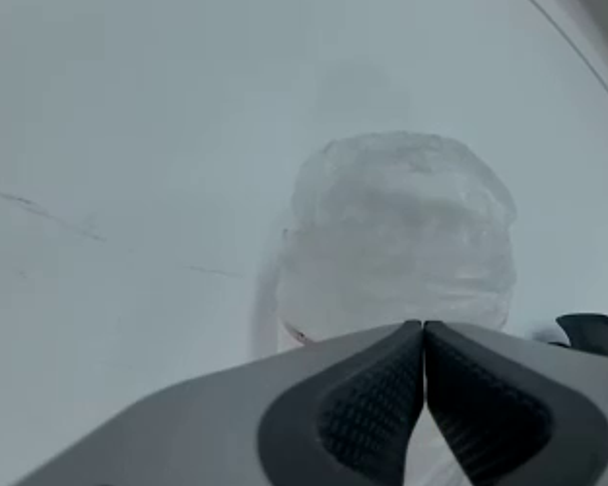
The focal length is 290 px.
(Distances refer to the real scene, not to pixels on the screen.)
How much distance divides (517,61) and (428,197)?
707 millimetres

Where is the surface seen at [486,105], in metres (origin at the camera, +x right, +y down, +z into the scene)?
(0.388, -0.300, 0.507)

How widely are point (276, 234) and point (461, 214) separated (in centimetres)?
27.2

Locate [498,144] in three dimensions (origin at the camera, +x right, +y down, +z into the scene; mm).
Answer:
(425, -214, 527)

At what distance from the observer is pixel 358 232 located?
217 millimetres

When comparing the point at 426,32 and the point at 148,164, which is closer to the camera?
the point at 148,164

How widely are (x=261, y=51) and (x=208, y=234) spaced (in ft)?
0.871

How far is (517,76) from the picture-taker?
531mm

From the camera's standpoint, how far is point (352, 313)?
0.224m

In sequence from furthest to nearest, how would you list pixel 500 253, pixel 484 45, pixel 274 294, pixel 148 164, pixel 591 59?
pixel 591 59
pixel 484 45
pixel 274 294
pixel 148 164
pixel 500 253

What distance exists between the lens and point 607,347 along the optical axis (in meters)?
0.518

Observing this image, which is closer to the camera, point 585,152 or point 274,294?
point 274,294

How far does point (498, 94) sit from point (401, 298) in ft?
2.022

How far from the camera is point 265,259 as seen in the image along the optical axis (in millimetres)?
424

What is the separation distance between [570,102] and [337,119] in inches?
34.24

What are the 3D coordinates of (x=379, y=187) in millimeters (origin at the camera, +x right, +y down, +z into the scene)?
(55, -41, 214)

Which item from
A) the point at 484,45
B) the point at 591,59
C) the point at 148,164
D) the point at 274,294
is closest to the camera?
the point at 148,164

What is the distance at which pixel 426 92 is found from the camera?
1.526 ft

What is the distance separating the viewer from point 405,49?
1.457ft

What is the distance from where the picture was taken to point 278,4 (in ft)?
1.255

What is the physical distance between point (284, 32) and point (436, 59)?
1.000 ft

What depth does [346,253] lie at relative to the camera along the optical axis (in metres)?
0.222

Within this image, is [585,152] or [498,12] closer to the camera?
[498,12]
